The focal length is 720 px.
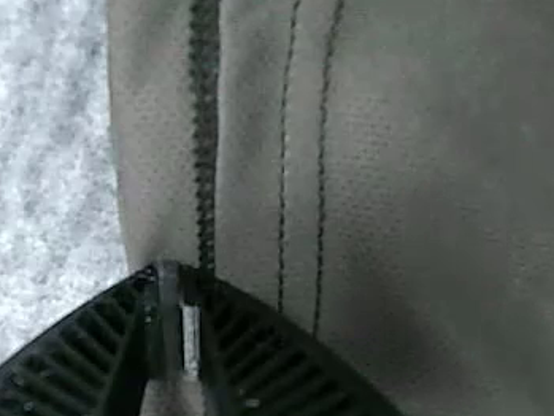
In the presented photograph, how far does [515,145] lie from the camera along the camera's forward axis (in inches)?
4.60

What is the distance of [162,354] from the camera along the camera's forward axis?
0.388 ft

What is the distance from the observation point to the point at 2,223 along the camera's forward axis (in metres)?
0.118

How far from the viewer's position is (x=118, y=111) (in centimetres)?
10.9

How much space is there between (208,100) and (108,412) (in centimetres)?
4.7

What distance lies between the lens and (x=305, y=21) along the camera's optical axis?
0.353ft

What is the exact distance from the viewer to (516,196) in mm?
120

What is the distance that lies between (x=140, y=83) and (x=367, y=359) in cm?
6.1

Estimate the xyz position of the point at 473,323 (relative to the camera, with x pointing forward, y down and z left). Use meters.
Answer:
(0.126, 0.019, -0.033)

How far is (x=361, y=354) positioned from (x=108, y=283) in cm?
4.5

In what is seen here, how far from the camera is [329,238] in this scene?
4.70 inches

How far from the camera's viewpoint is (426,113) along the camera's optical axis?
11.4 centimetres

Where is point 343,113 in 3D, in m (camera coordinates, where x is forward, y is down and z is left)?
(0.112, -0.015, -0.010)

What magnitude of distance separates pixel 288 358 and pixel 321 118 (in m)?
0.036

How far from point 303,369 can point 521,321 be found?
0.046 metres

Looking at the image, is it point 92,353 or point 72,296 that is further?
point 72,296

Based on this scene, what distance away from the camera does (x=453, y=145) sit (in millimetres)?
116

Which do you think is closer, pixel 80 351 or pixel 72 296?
pixel 80 351

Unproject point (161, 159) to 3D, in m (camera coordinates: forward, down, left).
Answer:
(0.111, -0.008, 0.018)
